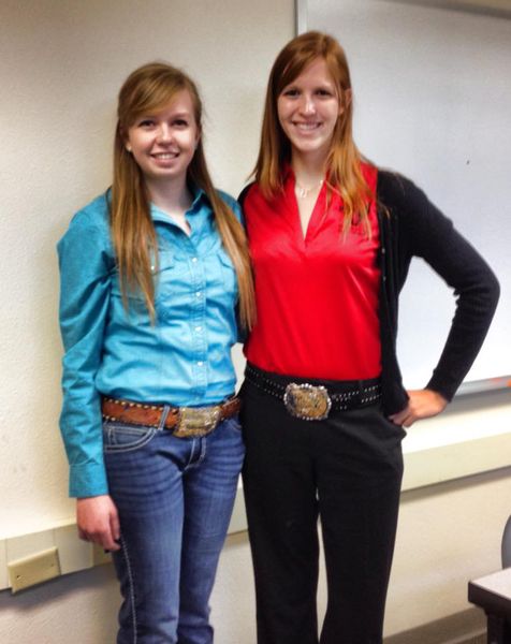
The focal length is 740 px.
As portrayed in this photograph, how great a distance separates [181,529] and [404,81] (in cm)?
125

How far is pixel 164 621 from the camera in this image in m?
1.28

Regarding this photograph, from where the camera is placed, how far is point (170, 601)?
50.5 inches

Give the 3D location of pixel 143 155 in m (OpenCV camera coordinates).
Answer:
(-0.19, -0.29, 1.26)

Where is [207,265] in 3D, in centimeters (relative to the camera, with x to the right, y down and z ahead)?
(-8, -10, 131)

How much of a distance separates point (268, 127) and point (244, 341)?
1.37ft

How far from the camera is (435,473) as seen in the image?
2055 mm

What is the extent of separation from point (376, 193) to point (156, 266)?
1.40 ft

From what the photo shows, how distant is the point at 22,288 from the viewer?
4.83 ft

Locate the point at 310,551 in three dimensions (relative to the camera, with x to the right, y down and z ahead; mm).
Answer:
(108, 448, 1443)

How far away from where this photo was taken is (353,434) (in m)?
1.33

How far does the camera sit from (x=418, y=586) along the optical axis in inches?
85.0

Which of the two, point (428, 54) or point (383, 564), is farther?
point (428, 54)

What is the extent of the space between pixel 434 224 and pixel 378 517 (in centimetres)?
55

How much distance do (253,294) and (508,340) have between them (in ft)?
3.79

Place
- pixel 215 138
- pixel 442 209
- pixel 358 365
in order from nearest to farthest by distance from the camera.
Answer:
pixel 358 365 → pixel 215 138 → pixel 442 209

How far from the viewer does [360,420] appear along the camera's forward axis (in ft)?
4.39

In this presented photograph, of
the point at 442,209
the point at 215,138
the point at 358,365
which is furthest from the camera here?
the point at 442,209

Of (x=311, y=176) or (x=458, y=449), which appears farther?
(x=458, y=449)

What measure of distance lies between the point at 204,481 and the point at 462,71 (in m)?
1.33

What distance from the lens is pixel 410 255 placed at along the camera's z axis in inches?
54.8

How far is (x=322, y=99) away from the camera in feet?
4.37
